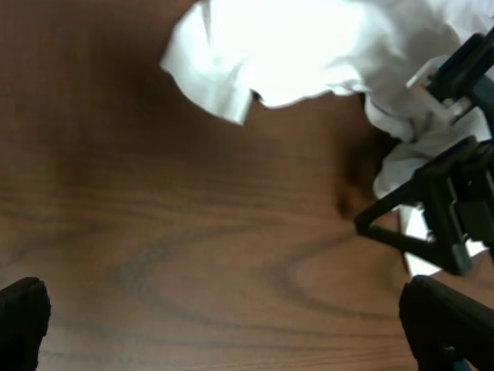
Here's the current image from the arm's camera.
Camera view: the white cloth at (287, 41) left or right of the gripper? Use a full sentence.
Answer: To reach the white cloth, the hand has to go right.
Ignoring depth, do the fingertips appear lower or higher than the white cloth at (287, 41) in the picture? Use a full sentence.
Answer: The fingertips are lower in the picture.
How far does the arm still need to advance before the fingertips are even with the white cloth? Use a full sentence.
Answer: Only counting the approach direction, the white cloth is forward of the fingertip plane by 26.1cm.
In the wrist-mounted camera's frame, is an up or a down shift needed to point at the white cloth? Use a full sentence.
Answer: In the wrist camera image, pointing straight at the white cloth requires the gripper to move up.
